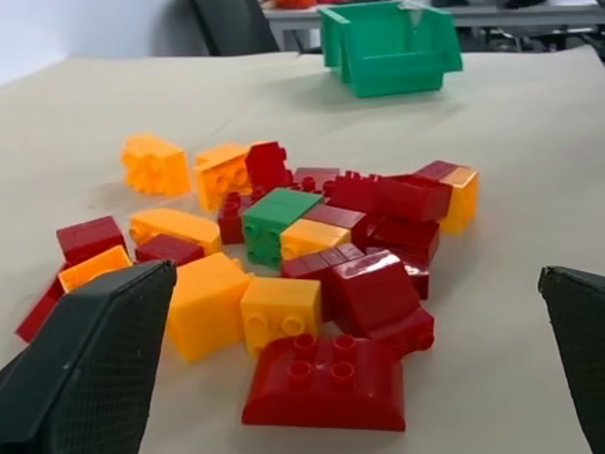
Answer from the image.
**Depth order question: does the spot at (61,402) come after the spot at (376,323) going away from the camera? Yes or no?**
No

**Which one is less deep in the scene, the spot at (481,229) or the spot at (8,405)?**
spot at (8,405)

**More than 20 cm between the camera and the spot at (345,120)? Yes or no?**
Yes

